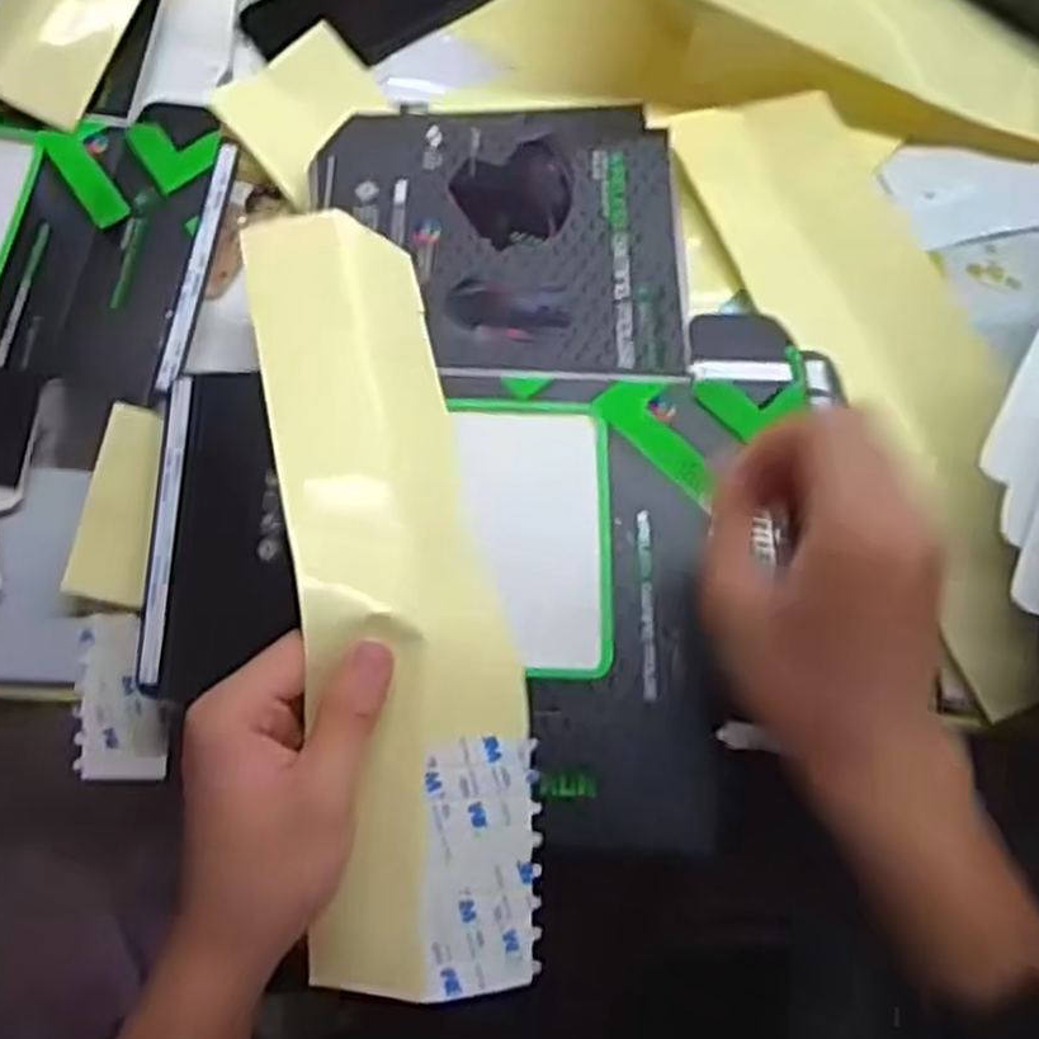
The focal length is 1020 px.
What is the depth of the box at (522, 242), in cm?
51.5
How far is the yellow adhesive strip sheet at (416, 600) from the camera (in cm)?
41.9
